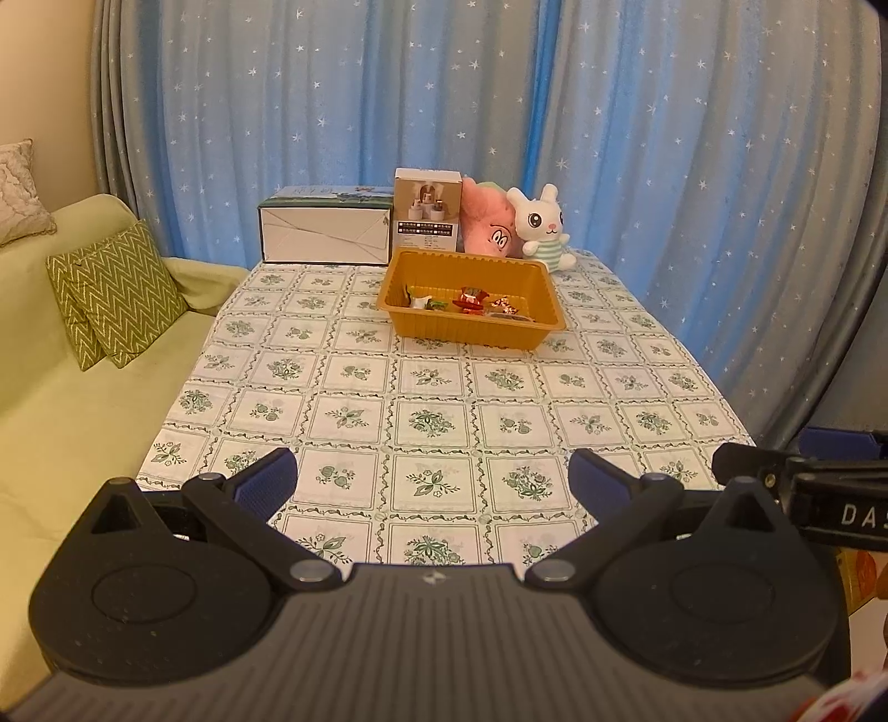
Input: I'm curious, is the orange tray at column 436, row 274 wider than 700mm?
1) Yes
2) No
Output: 2
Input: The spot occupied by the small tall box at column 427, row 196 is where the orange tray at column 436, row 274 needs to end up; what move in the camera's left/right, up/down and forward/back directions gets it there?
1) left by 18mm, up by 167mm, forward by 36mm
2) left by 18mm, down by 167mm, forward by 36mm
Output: 1
